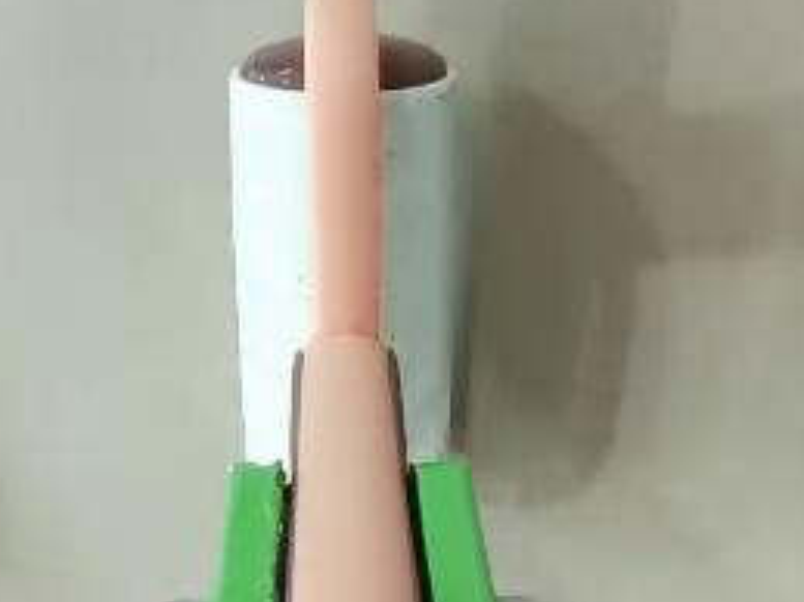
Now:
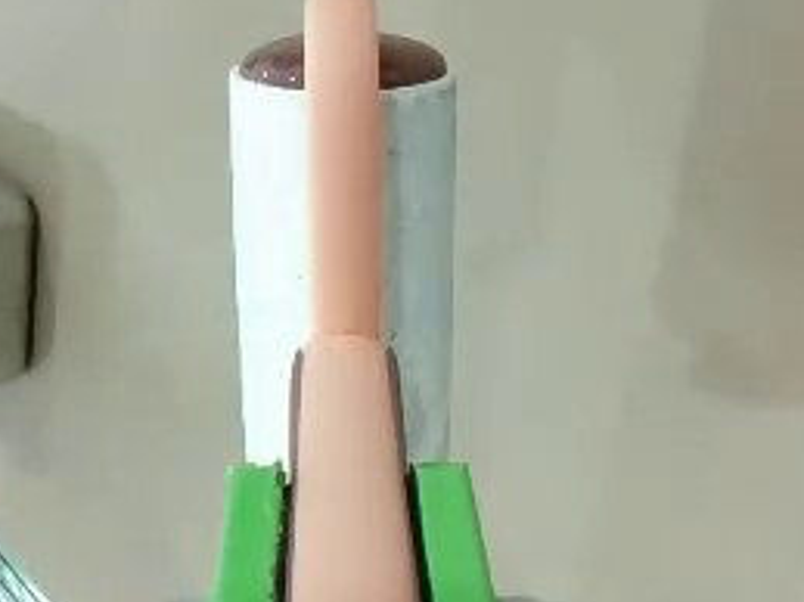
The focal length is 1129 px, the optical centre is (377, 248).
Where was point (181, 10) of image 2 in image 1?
out of view
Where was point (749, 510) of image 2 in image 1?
out of view
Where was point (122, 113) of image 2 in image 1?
out of view
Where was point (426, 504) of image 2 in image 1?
on the gripper
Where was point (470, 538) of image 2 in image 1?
on the gripper
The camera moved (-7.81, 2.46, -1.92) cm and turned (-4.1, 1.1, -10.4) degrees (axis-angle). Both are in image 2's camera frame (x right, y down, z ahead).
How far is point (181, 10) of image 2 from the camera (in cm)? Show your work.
In image 1: out of view, so can't triangulate
Depth: about 46.8 cm
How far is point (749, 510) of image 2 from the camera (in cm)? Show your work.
In image 1: out of view, so can't triangulate
Depth: about 28.8 cm
